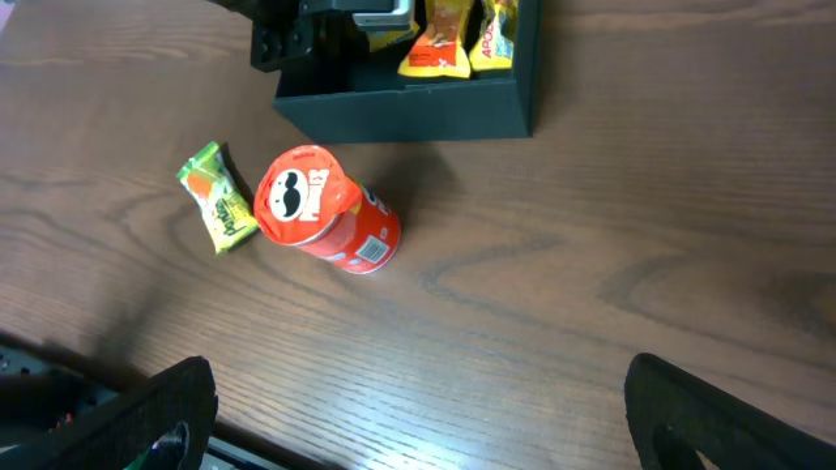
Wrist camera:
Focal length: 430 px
To swap the green packet located at (204, 176) and the yellow Apollo packet located at (436, 58), which way should someone at the camera slide the yellow Apollo packet located at (436, 58), left or right?
Answer:
left
If the camera were centred on the green packet located at (204, 176) and should pan to centre the yellow Apollo packet located at (436, 58), which pan direction would be an error, left or right?
Answer:
left
With y growing downward, would a filter keeping objects whose y is greater than the y of the green packet located at (204, 176) keep the yellow Apollo packet located at (436, 58)?
Answer:
no
